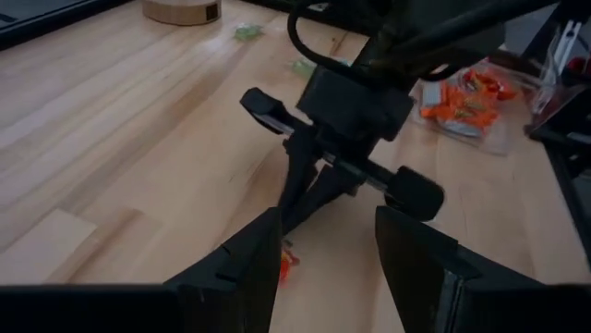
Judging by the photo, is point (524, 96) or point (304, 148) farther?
point (524, 96)

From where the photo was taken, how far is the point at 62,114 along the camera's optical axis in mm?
324

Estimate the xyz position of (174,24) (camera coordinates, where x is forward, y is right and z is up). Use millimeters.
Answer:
(502, -209, 244)

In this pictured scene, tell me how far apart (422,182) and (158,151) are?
0.829ft

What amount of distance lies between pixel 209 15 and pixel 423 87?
380 mm

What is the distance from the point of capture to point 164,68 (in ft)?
1.347

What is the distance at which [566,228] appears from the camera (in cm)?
31.5

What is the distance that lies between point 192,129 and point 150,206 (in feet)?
0.353

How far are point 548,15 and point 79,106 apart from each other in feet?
2.303

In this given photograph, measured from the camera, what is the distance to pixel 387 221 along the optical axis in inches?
3.66

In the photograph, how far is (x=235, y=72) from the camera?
0.428m

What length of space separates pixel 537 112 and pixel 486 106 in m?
0.120

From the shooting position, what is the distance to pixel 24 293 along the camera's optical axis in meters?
0.035

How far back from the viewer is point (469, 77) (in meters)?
0.461

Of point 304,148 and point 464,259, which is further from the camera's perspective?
point 304,148

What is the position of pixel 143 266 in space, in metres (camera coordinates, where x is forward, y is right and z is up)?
(0.227, -0.117, -0.075)

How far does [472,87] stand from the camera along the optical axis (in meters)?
0.449

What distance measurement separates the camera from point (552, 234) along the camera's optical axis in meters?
0.307

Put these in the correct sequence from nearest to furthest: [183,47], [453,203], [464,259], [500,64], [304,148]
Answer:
1. [464,259]
2. [304,148]
3. [453,203]
4. [183,47]
5. [500,64]

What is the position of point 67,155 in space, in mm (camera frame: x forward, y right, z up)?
(287, -223, 13)

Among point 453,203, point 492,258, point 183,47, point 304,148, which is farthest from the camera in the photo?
point 183,47

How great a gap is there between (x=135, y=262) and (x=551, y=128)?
0.553 m

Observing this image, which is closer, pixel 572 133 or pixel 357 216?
pixel 357 216
